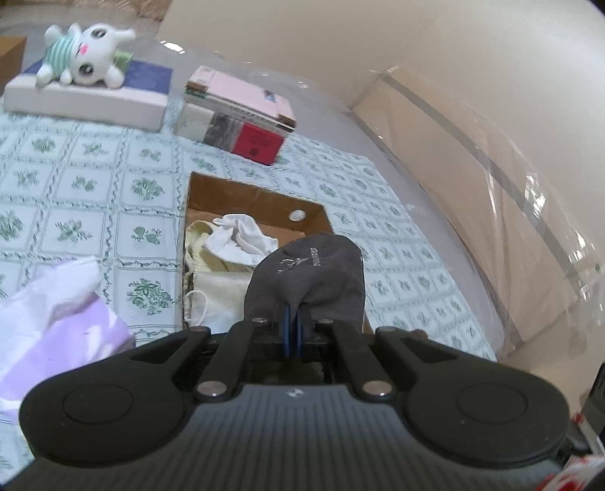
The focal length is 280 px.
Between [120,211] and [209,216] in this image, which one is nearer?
[120,211]

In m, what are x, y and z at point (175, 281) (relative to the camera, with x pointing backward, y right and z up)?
(-0.297, -0.135, -0.048)

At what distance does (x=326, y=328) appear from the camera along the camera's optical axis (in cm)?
10.8

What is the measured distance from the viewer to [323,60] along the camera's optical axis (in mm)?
1283

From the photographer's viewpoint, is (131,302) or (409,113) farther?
(409,113)

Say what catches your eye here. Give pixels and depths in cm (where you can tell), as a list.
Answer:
- white cloth (241, 237): 31.0 cm
- grey face mask (314, 272): 17.5 cm
- purple cloth (56, 324)

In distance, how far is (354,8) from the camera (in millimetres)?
1061

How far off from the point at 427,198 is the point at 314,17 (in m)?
1.033

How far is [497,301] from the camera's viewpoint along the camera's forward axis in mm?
858

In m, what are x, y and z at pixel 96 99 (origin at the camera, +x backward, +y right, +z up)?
(-0.356, -0.346, 0.245)

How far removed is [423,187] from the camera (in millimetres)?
1193

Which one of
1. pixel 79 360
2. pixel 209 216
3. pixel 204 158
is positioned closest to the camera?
pixel 79 360

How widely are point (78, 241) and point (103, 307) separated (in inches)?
5.44

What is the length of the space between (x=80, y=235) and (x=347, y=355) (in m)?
0.326

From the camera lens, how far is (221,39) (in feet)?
3.367

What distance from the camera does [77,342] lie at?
144 mm

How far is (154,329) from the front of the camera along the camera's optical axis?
24.6 cm

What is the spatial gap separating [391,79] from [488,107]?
0.630 meters
